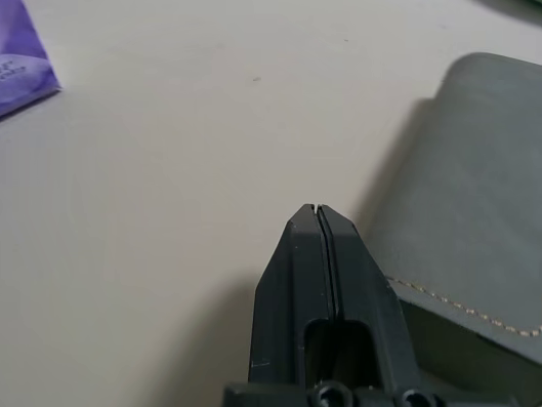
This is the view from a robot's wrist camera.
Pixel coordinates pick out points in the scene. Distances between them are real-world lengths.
The spot at pixel (431, 32) lies at a distance from the spot at pixel (363, 115) of about 5 in.
The spot at pixel (397, 380) lies at a distance from the spot at pixel (480, 300) of about 2 in.
The spot at pixel (90, 72) lies at a distance from the spot at pixel (425, 354) of about 9 in.
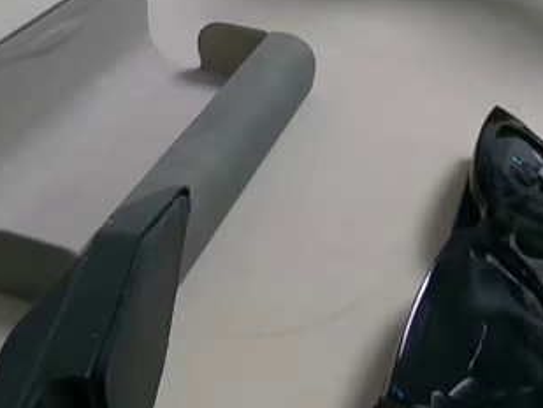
The spot at pixel (399, 268) lies at a distance from the spot at pixel (201, 299) of about 3 in.
The spot at pixel (129, 115) lies at a distance from the spot at pixel (294, 273) of about 5 in.
The spot at pixel (322, 46) lies at a distance from the spot at pixel (348, 391) of about 8 in.
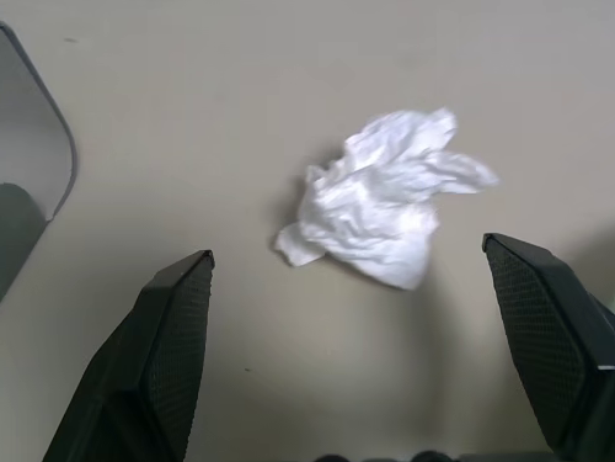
The spot at pixel (411, 165) lies at a distance from the spot at pixel (103, 383) of about 4 in.
The spot at pixel (367, 187) lies at a distance from the spot at pixel (539, 46) of about 5 in.
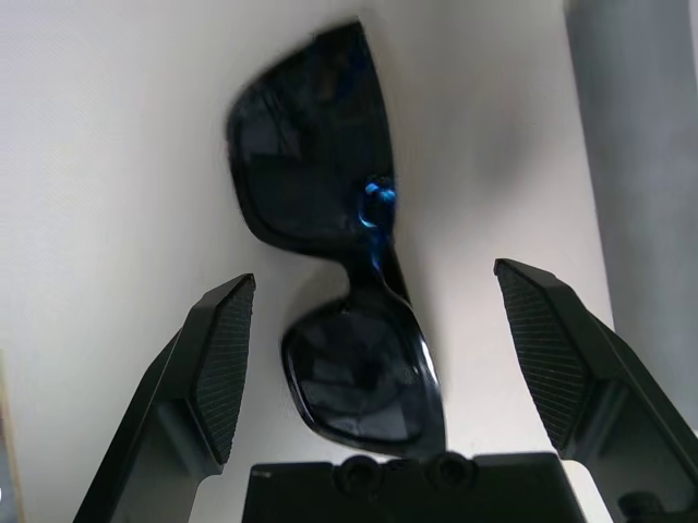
The spot at pixel (504, 381) lies at a distance from the spot at pixel (311, 162) of about 4 in.
The spot at pixel (170, 271) lies at a distance from the spot at pixel (77, 485) of about 3 in.
